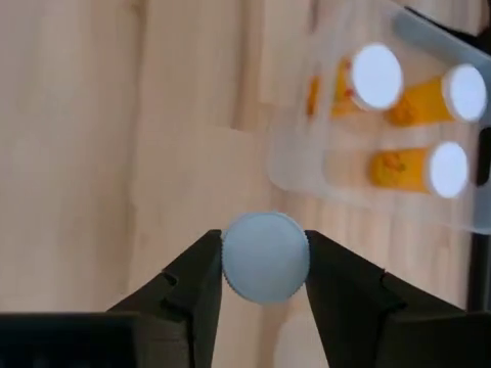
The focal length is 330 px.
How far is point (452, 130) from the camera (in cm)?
37.1
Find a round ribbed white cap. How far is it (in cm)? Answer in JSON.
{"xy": [447, 165], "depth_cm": 26.5}
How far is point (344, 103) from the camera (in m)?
0.243
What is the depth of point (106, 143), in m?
0.231
